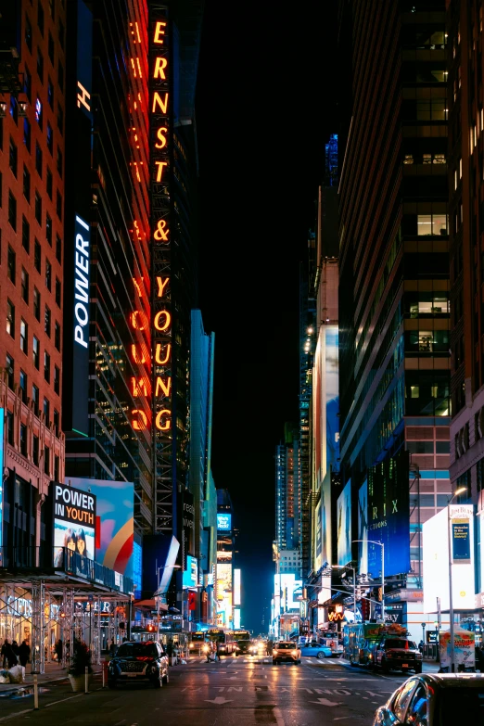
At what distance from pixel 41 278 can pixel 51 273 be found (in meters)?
3.68

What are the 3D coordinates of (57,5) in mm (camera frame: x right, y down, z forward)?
(-12221, -23765, 72125)

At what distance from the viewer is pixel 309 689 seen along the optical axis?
133 feet

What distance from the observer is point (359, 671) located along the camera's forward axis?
2482 inches

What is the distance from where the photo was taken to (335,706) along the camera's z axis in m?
30.5

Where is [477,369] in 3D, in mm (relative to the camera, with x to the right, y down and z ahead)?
(16402, 451, 75500)

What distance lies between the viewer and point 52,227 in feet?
228

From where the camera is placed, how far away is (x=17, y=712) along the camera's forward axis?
29016mm

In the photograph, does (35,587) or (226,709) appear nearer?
(226,709)

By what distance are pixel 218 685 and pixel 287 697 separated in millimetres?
10201

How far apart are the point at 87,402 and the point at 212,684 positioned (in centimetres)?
3357

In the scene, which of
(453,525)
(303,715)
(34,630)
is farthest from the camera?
(453,525)

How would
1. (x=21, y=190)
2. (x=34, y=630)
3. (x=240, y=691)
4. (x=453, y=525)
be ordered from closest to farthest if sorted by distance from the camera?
(x=240, y=691) < (x=34, y=630) < (x=21, y=190) < (x=453, y=525)

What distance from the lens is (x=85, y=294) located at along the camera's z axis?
76.1 metres

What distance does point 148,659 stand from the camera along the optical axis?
41219 millimetres

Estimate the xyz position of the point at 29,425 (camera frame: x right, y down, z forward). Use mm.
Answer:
(-12042, 3516, 61469)

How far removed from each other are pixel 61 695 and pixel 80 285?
41699 millimetres

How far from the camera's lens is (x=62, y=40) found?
74438mm

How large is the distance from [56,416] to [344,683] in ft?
104

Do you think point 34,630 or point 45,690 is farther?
point 34,630

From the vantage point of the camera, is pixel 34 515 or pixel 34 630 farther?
pixel 34 515

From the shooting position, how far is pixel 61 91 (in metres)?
73.6

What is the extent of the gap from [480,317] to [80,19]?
35.3 meters
